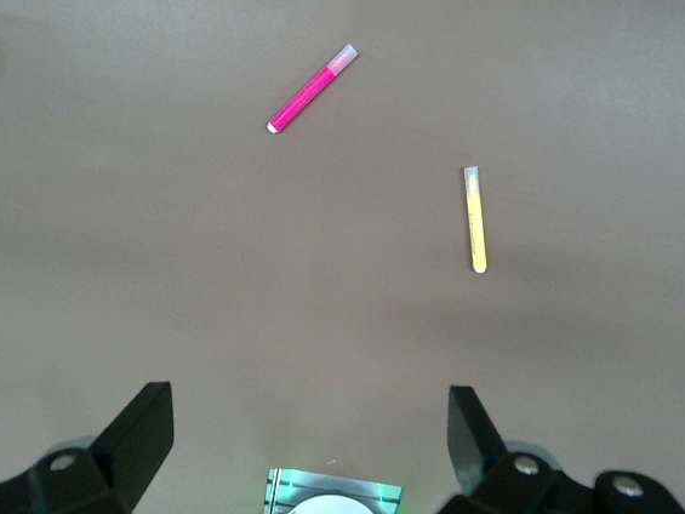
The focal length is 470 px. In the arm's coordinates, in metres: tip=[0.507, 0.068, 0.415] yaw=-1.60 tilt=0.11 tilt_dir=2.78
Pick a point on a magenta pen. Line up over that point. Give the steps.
Magenta pen: pixel (344, 58)
Spot straight below the gripper: (346, 197)
Offset right in the picture ≈ 0.001 m
Offset up in the picture ≈ 0.162 m
Picture right, in the arm's axes = (cos(yaw), sin(yaw)) = (cos(-1.60), sin(-1.60)) = (-0.029, -1.000)
Picture up, in the arm's axes = (-sin(yaw), cos(yaw)) = (1.000, -0.029)
Move = offset right · picture right + offset up · picture up = 0.001 · (-0.029, -1.000) + 0.162 · (1.000, -0.029) = (0.162, -0.006) m
Goal = tip + move = (0.507, 0.068) + (0.162, -0.006) = (0.669, 0.062) m
Length of the move = √(0.162² + (-0.006)²) = 0.162 m
Already lined up (within 0.02 m)? 0.162 ≥ 0.02, so no
